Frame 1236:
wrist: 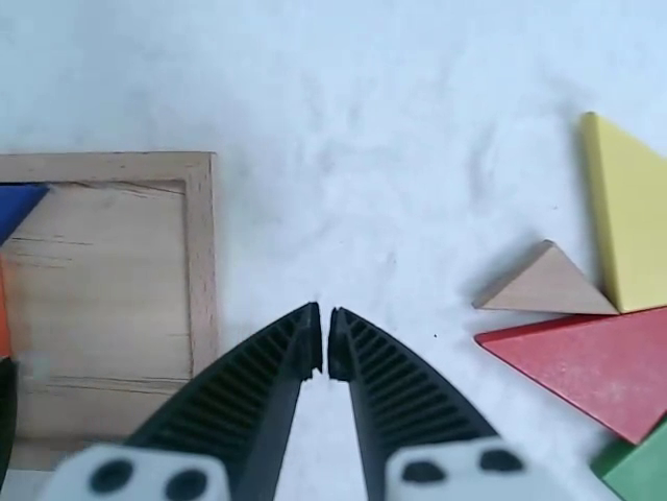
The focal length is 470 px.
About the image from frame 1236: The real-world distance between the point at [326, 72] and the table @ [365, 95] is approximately 15 mm.
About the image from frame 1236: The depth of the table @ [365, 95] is 160 mm.
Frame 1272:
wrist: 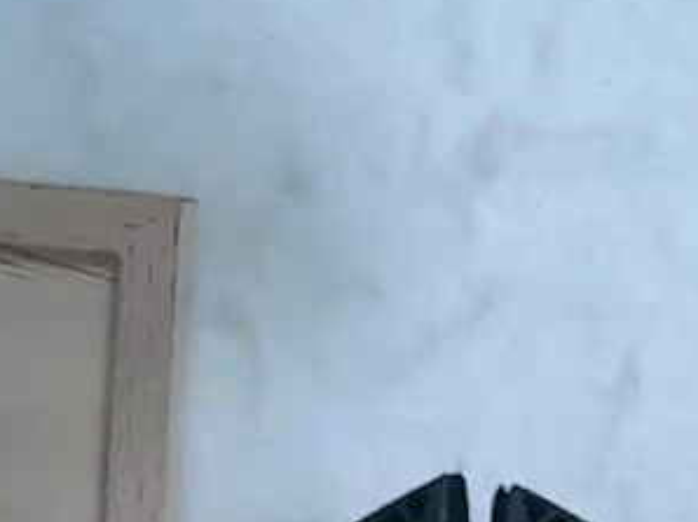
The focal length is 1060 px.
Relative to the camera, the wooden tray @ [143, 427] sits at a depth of 177 mm.
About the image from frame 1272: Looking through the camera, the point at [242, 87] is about 172 mm away.
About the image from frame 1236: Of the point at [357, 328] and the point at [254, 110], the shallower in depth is the point at [357, 328].
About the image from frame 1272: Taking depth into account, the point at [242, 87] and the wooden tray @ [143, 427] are 57 mm apart.
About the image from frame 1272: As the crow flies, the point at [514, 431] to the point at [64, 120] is 87 mm.
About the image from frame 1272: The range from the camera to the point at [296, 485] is 176 mm.
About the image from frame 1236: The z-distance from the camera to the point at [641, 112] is 154 mm.
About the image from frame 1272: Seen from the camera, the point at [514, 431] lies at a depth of 167 mm.
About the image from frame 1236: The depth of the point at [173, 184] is 166 mm.
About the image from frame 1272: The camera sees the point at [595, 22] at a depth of 160 mm.
